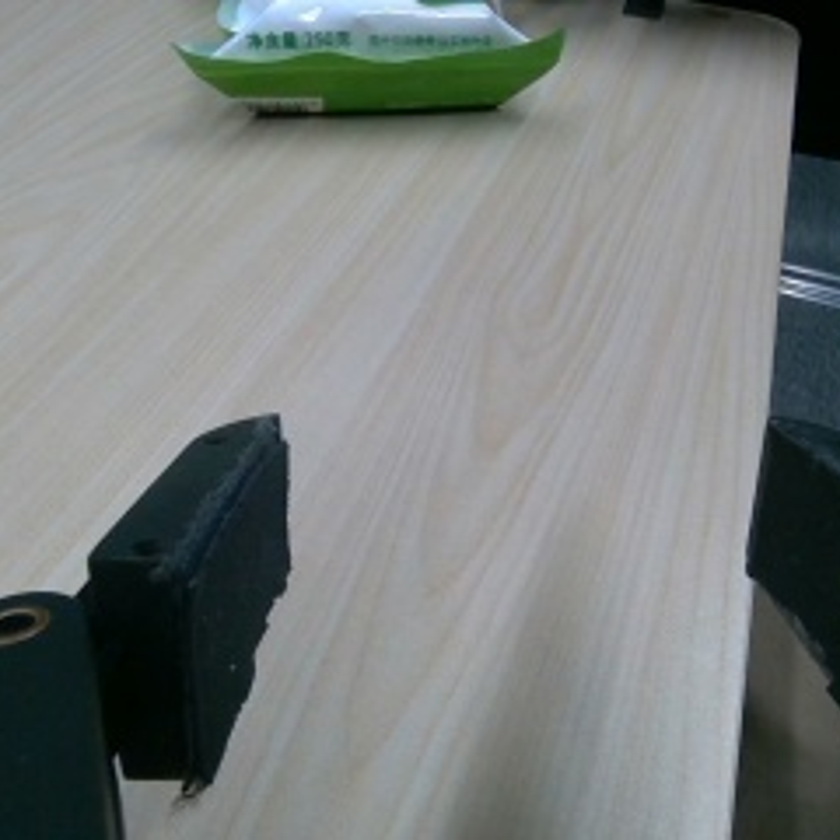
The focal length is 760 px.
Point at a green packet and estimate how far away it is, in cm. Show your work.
Location: (313, 82)
Opposite edges: (205, 79), (544, 70)
Size in pixels = √((544 - 205)² + (79 - 70)²) = 339 px
Physical size ≈ 13.1 cm
Depth = focal length × physical size / size in pixels = 760 × 13.1 / 339 = 29.4 cm
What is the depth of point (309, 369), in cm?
21.4
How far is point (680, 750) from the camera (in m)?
0.15
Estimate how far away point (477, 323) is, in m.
0.23
